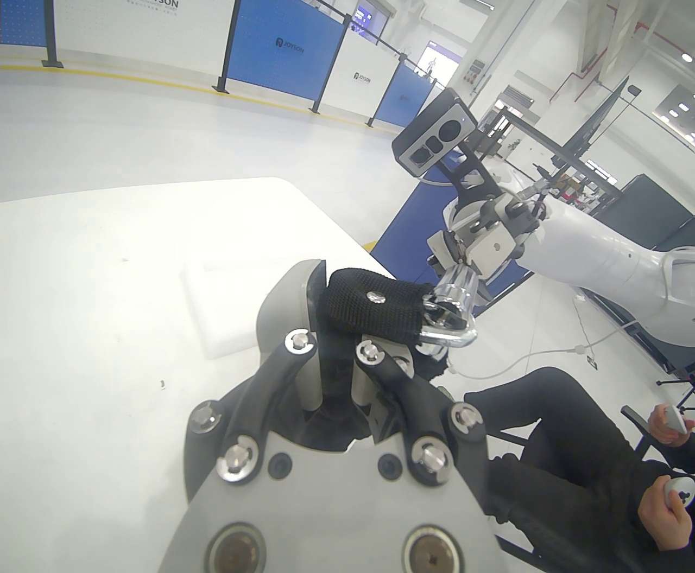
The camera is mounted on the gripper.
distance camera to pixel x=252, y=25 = 250.9 cm
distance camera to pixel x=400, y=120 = 512.5 cm
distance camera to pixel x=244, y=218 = 57.0 cm
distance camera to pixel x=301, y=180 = 230.7 cm
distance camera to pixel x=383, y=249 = 148.5 cm
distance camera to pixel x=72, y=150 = 135.2 cm
